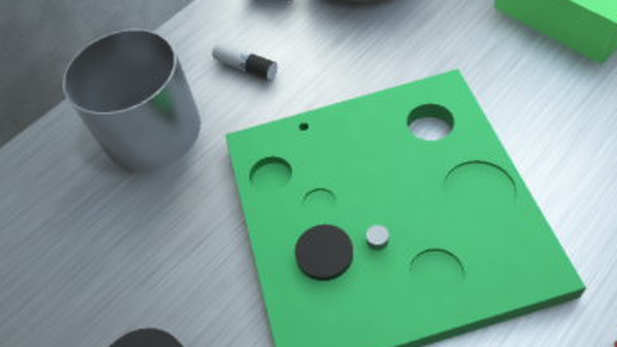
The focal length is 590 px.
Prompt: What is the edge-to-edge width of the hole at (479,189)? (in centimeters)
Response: 5 centimetres

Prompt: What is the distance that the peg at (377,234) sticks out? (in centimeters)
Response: 1 centimetre

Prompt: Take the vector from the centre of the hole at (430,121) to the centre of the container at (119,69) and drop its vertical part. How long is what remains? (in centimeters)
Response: 25 centimetres

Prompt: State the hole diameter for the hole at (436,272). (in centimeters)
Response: 4 centimetres

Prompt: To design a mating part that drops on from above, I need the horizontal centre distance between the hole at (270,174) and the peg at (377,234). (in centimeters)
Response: 11 centimetres

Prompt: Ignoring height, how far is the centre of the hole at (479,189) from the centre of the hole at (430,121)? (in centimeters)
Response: 7 centimetres

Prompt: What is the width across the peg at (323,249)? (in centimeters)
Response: 4 centimetres

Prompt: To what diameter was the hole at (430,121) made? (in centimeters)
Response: 4 centimetres

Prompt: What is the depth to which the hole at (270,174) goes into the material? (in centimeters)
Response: 1 centimetre

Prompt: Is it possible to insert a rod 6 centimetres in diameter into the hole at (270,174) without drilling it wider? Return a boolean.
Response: false

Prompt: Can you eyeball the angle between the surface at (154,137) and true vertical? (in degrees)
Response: 1 degree

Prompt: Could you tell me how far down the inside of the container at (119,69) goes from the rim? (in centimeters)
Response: 7 centimetres

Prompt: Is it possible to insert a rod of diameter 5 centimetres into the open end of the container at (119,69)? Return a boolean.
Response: true

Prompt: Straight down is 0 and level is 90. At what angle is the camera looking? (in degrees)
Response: 35 degrees

